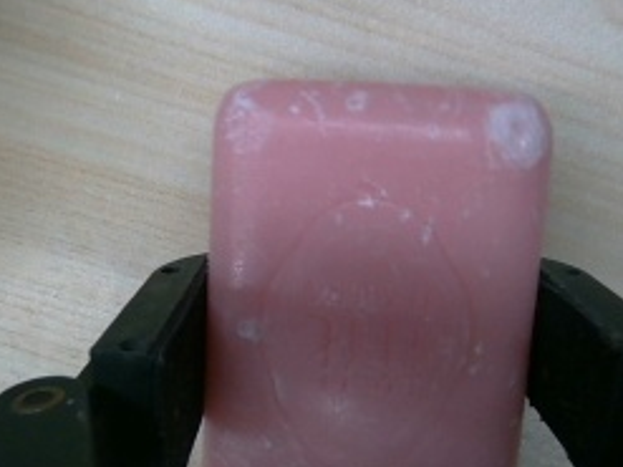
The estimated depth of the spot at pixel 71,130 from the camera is 12 cm.
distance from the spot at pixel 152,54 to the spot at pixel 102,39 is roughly 1 cm
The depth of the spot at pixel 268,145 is 8 cm.
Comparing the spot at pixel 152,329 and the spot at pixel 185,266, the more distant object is the spot at pixel 185,266.
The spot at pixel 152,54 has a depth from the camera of 11 cm.
